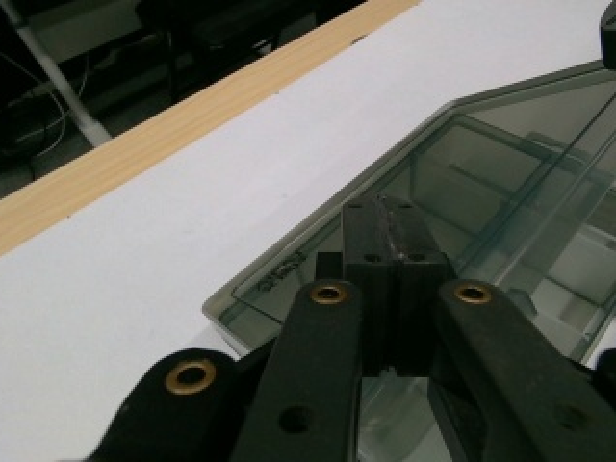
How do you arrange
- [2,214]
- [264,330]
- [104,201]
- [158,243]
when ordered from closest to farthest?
[264,330]
[158,243]
[104,201]
[2,214]

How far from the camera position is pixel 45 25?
1337mm

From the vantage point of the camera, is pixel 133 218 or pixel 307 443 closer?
pixel 307 443

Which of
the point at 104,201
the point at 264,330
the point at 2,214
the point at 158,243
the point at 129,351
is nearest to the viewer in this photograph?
the point at 264,330

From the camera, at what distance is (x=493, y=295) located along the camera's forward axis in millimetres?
72

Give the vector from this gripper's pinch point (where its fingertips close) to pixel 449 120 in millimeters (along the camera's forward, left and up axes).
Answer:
(150, -70, 73)

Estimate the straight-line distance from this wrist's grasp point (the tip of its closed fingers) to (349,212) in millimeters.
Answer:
12

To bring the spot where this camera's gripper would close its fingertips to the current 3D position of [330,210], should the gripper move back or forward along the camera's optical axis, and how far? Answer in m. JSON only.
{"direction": "forward", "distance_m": 0.116}

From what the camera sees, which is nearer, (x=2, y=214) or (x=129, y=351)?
(x=129, y=351)

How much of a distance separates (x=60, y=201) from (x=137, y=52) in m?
1.816

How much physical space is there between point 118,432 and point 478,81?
37.7 cm

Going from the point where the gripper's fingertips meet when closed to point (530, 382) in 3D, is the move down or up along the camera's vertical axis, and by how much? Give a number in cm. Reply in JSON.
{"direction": "down", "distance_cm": 1.8}

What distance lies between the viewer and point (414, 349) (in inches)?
3.30

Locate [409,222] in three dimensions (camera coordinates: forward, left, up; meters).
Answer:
(0.102, -0.025, 0.002)

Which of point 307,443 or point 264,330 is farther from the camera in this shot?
point 264,330

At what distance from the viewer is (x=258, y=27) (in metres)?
1.053

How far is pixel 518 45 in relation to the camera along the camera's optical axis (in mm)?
376

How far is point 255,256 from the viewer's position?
27.2 centimetres

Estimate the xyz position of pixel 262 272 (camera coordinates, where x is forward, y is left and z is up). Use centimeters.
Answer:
(20.9, 2.2, -2.0)

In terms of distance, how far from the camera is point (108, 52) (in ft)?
6.188

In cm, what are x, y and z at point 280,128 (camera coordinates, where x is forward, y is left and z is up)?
(35.4, 2.2, 8.6)

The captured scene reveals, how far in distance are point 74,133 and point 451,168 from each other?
165.4cm

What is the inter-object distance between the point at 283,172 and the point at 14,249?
0.197 meters

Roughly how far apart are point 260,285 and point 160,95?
1664 millimetres

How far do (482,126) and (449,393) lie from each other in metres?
0.222

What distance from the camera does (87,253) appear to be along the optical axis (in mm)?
298

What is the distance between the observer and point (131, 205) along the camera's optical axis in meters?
0.322
